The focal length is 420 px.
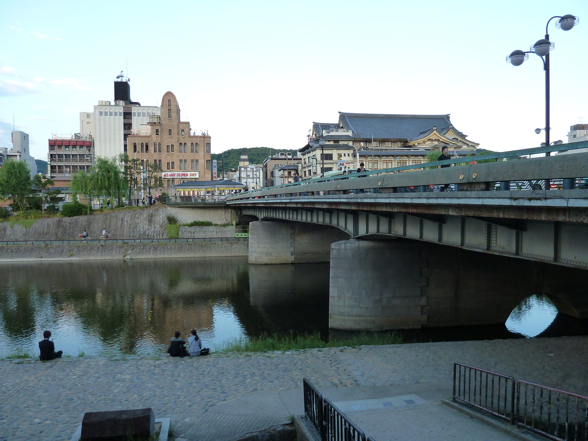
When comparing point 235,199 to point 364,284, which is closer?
point 364,284

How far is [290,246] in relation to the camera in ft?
156

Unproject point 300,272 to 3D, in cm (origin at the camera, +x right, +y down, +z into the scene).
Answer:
(61, 520, 4175)

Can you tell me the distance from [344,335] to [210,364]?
8.06 metres

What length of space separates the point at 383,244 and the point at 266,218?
28071 millimetres

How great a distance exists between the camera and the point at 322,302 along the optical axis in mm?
28906

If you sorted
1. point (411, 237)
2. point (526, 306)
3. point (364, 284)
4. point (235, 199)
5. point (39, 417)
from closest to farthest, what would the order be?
1. point (39, 417)
2. point (411, 237)
3. point (364, 284)
4. point (526, 306)
5. point (235, 199)

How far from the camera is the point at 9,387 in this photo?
12422 millimetres

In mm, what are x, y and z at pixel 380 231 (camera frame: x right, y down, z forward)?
(4139, 501, 19953)

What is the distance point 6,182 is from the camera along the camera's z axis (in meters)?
67.3

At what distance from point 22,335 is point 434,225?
21391 millimetres

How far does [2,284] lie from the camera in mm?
37125

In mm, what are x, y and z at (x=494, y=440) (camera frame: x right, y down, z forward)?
(3767, 4135, 7871)

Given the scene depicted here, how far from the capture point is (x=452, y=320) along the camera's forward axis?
848 inches

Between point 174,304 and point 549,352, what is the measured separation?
22569mm

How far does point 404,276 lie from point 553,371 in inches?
319

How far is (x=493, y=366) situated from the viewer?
1430 cm

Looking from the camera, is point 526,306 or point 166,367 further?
point 526,306

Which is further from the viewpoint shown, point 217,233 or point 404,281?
point 217,233

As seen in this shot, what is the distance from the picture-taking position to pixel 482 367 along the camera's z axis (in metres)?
14.3

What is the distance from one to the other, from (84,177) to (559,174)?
73.1 meters

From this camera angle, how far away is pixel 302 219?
34.1m

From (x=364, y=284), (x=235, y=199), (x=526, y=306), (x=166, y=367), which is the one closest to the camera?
(x=166, y=367)
